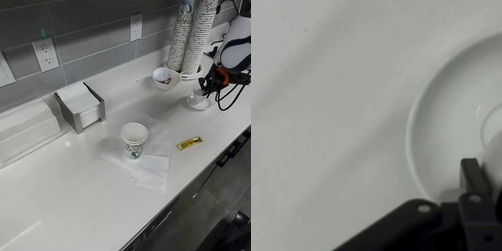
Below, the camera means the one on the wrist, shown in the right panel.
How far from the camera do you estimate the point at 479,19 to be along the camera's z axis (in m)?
0.18

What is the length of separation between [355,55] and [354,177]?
7.3 centimetres

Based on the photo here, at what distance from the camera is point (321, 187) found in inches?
8.71

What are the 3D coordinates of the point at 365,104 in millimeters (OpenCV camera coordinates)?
(-5, -11, 198)

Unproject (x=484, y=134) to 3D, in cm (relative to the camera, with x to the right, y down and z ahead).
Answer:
(6.0, 0.5, 19.5)

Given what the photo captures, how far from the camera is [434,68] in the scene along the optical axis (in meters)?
0.19

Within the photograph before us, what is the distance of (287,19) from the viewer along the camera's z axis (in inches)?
7.17

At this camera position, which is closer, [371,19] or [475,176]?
[475,176]

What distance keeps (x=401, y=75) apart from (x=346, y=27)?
3.6cm

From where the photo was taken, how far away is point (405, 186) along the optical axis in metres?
0.22

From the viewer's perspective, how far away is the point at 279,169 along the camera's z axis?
217mm

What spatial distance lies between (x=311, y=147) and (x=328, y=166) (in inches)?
0.61

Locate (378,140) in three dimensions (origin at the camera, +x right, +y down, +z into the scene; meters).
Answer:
(0.002, 0.008, 0.207)

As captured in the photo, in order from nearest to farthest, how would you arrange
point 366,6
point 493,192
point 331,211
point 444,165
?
point 493,192 → point 366,6 → point 444,165 → point 331,211

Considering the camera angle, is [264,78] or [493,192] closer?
[493,192]

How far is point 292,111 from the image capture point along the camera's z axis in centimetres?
20.2

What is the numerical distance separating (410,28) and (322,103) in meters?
0.06

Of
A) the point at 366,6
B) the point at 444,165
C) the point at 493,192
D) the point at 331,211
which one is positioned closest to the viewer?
the point at 493,192

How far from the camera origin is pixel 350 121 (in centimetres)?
20.3

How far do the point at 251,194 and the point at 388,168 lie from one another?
83 mm

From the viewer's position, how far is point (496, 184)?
5.51 inches

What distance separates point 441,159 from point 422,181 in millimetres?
16

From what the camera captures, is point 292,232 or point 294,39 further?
point 292,232
